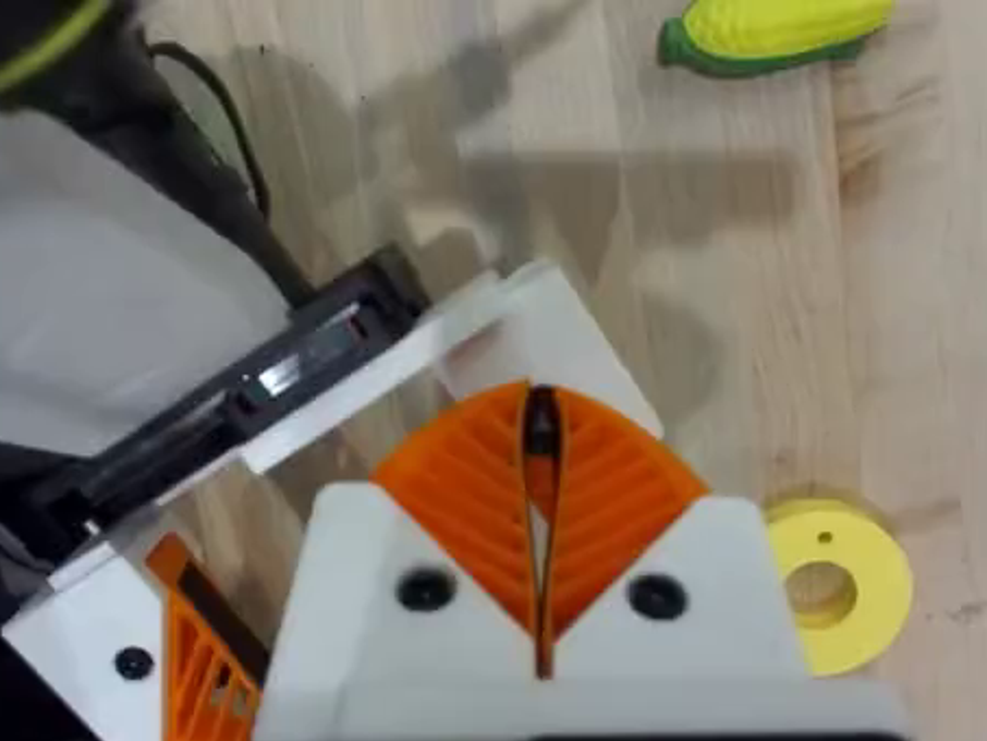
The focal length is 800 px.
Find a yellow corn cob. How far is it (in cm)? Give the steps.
Location: (768, 33)
Edges: (659, 39), (866, 39)
Apparent span = 866 - 659 = 207 px
Real span: about 8.2 cm
Distance = focal length * real span / apparent span = 800 * 8.2 / 207 = 31.7 cm
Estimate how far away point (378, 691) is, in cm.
10.8
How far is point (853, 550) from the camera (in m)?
0.38
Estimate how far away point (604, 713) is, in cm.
10.1
